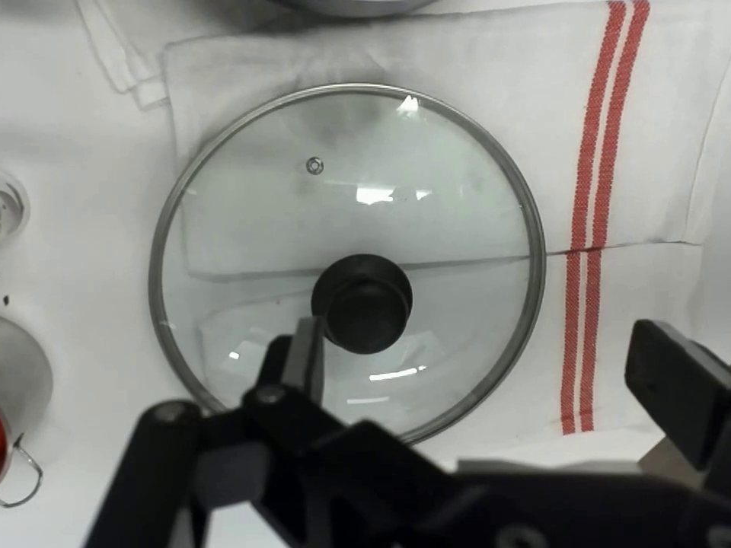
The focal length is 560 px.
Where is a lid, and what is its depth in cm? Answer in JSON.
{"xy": [349, 215], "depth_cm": 34.6}
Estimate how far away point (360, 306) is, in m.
0.30
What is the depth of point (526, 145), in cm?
35.1
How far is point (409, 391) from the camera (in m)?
0.39
